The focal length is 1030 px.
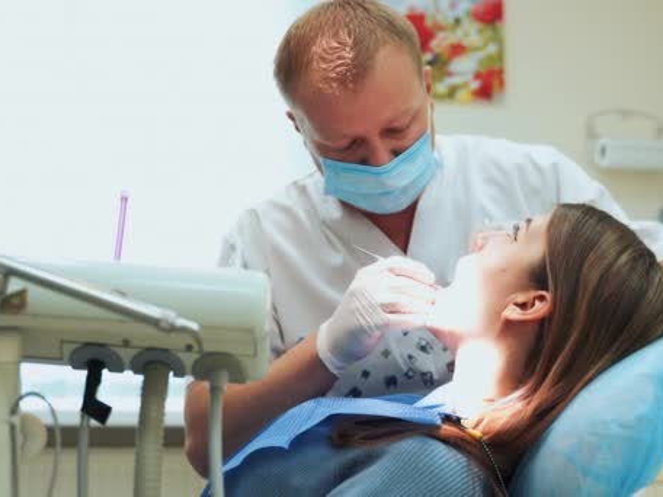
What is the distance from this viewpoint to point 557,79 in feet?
11.2

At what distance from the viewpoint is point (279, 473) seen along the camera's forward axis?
1.37 meters

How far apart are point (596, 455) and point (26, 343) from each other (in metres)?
0.64

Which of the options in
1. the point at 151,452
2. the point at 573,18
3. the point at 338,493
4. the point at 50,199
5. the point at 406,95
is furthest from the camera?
the point at 573,18

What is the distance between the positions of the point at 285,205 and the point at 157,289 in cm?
89

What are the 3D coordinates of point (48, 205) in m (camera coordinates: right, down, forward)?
(-0.79, -0.12, 2.85)

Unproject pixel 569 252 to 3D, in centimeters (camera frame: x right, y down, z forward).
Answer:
(34, 1, 149)

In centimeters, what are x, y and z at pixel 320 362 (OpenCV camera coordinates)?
(-2, 17, 151)

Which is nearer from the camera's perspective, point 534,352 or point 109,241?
point 534,352

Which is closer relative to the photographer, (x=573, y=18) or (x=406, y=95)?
(x=406, y=95)

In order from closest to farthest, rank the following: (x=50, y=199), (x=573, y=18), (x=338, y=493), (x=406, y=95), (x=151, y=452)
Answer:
1. (x=151, y=452)
2. (x=338, y=493)
3. (x=406, y=95)
4. (x=50, y=199)
5. (x=573, y=18)

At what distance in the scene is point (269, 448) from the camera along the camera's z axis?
1.41 meters

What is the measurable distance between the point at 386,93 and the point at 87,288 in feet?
2.68

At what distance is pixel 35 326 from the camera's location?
968 mm

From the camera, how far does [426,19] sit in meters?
3.27

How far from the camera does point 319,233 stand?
1826mm

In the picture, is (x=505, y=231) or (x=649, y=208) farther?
(x=649, y=208)

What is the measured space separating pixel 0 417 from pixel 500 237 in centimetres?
89

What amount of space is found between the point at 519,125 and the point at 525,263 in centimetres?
187

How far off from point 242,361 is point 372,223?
82 centimetres

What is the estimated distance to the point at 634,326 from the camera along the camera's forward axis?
54.6 inches

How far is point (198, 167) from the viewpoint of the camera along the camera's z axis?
9.77 ft

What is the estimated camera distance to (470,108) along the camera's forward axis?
130 inches
